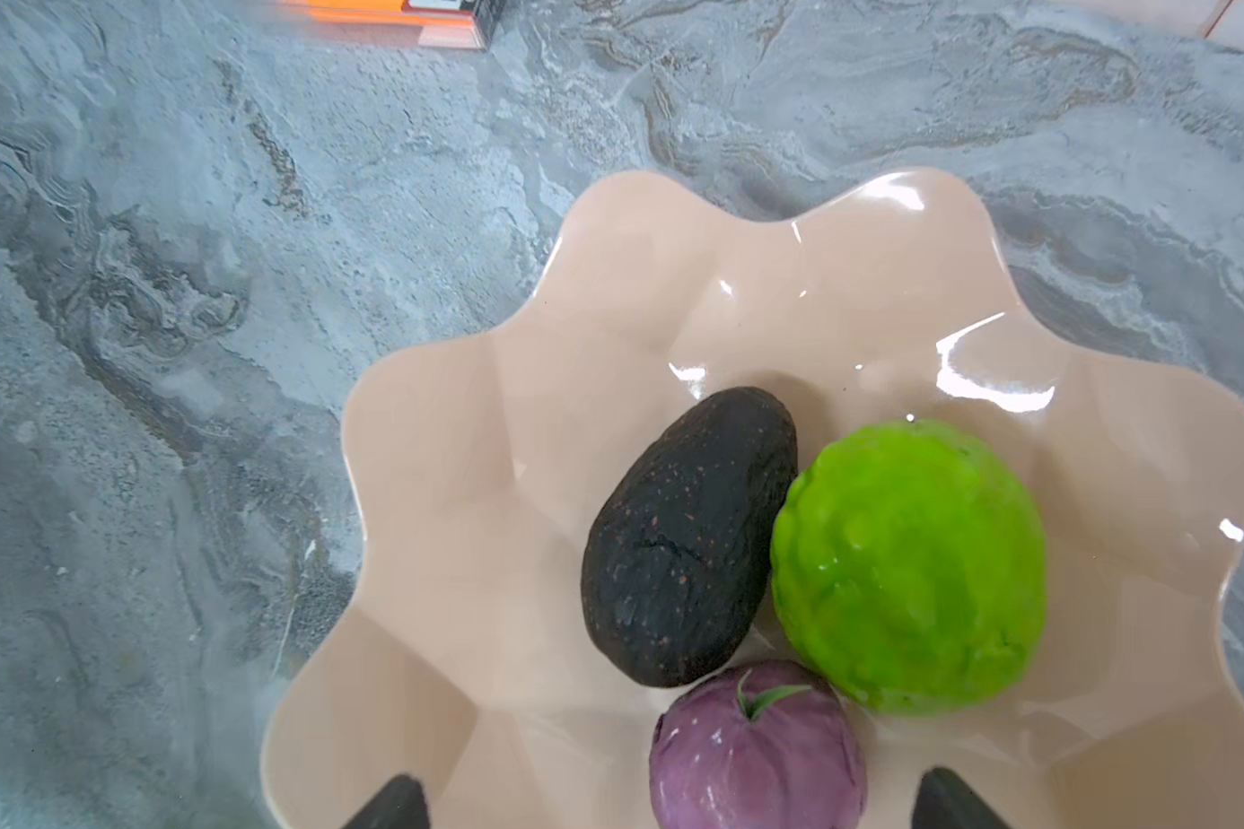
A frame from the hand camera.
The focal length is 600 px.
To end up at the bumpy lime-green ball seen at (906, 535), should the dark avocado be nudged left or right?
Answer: right
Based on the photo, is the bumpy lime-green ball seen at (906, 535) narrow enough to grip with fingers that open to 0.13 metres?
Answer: yes
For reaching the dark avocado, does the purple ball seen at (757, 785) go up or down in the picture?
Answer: up
